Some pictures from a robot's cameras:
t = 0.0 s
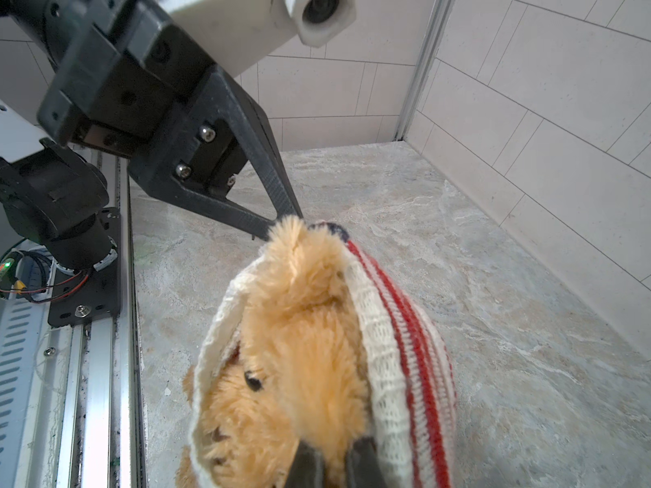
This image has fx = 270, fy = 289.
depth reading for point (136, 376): 32.2 cm.
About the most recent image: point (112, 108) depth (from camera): 12.6 cm.
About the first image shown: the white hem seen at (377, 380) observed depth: 8.0 cm.
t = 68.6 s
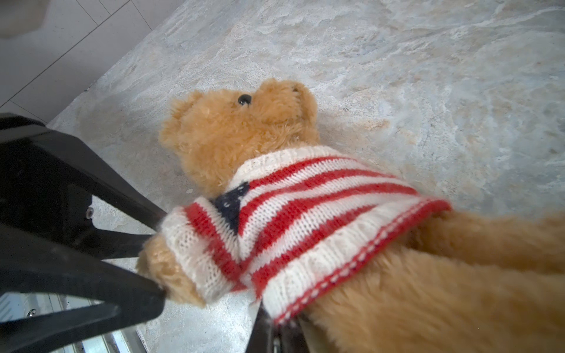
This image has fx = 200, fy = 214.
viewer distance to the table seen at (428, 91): 22.3 cm.
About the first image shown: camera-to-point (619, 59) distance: 45.4 cm.
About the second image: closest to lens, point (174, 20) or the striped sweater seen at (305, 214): The striped sweater seen at (305, 214).
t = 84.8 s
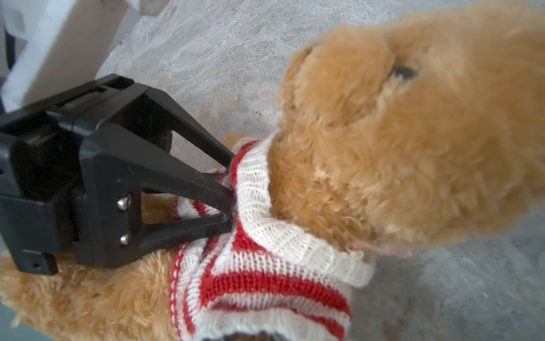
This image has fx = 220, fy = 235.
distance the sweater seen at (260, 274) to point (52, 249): 8.9 cm.
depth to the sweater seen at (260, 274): 7.8 cm.
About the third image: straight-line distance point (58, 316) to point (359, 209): 15.3 cm.
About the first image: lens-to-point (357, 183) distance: 64.8 cm.
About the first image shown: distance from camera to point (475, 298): 46.7 cm.
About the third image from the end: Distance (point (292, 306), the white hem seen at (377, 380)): 3.5 cm.
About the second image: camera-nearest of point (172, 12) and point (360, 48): Point (360, 48).
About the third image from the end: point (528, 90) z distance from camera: 56.8 cm.
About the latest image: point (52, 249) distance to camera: 8.0 cm.
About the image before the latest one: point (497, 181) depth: 17.2 cm.
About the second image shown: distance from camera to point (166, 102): 34.4 cm.
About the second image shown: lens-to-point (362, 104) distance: 23.9 cm.
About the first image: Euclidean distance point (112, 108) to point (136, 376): 31.3 cm.
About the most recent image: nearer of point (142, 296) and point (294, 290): Point (294, 290).
